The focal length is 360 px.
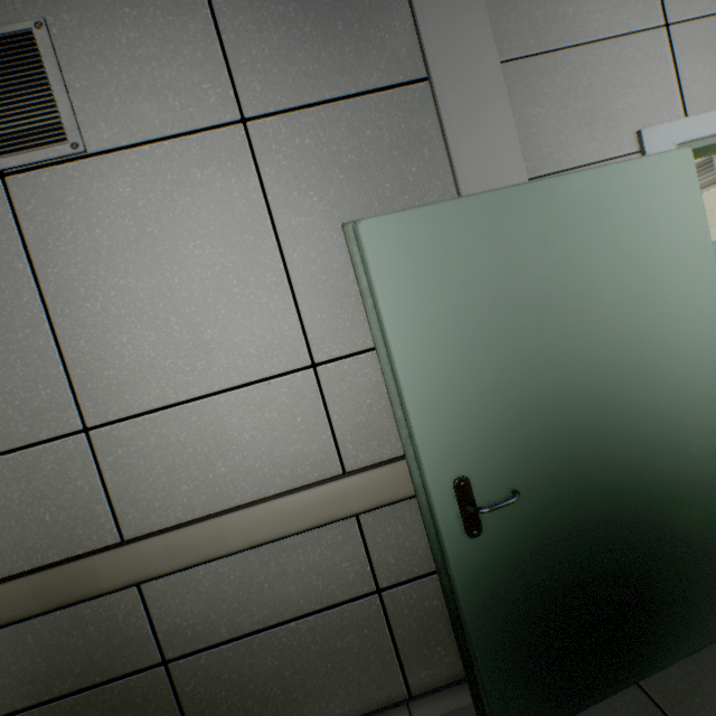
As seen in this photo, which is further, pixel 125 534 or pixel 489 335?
pixel 125 534

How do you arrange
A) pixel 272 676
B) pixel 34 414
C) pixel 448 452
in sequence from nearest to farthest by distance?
1. pixel 448 452
2. pixel 34 414
3. pixel 272 676

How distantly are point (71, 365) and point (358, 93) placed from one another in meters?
1.56

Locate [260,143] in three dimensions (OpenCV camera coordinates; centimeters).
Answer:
(-39, -85, 142)

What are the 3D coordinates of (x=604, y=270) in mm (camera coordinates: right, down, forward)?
(958, -341, 1391)

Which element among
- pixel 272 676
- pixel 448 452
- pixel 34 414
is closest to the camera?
pixel 448 452

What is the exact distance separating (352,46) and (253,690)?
2.67 meters

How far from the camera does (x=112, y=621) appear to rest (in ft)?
4.72

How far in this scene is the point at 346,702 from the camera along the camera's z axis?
5.04ft

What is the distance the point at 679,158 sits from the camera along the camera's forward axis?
4.74 ft

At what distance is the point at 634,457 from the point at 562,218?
3.22 ft

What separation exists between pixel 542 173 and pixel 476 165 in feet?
0.99

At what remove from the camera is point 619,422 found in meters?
1.41

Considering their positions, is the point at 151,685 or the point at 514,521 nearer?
the point at 514,521

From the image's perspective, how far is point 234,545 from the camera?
1417 millimetres

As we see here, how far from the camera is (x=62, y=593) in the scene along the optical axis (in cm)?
137

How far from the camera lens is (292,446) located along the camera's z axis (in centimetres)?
147

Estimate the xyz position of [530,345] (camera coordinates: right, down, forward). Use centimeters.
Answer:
(65, -5, 134)

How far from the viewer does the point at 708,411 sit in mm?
1487

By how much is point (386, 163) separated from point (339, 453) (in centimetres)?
121

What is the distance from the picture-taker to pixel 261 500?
1.42m

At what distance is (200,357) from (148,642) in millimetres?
1179
